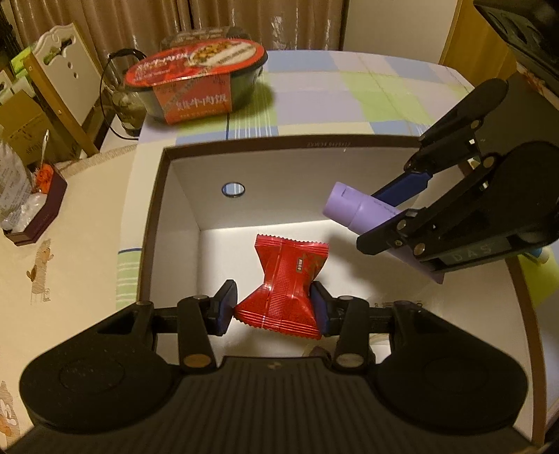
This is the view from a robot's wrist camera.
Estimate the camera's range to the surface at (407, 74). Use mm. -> Maybe 470 mm.
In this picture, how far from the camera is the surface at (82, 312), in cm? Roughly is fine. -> Roughly 46 cm.
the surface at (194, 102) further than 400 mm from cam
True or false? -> False
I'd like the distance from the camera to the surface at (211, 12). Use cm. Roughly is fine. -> Depth: 97 cm.
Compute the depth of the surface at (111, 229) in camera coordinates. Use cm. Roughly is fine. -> About 57 cm from the camera.
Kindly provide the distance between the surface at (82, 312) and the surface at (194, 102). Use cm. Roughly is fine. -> I get 53 cm.
